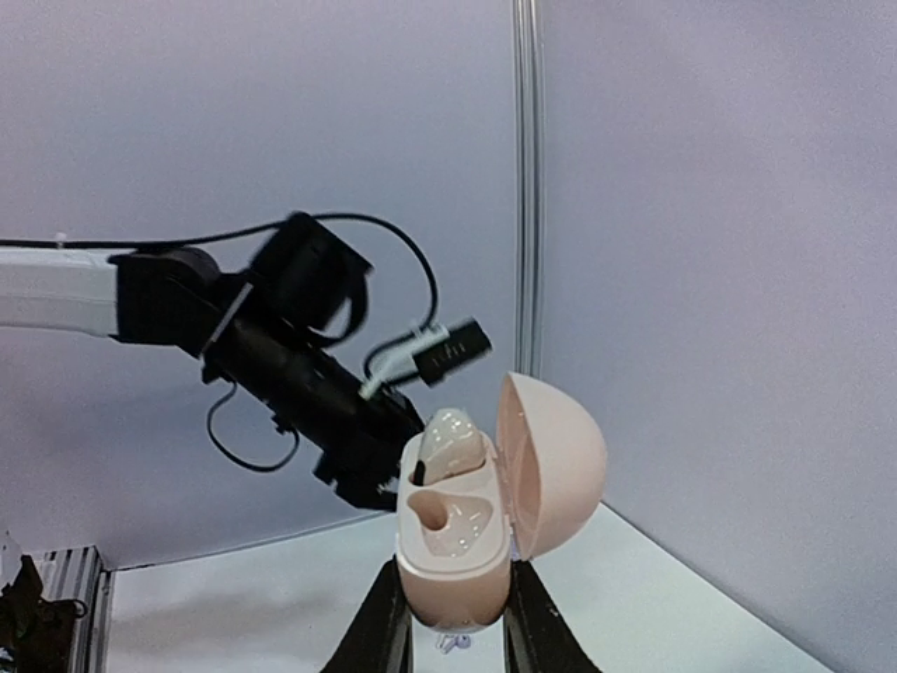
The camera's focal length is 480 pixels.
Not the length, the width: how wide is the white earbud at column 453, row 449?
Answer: 12 mm
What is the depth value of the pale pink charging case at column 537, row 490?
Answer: 70 mm
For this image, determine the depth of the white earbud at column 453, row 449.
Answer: 90 mm
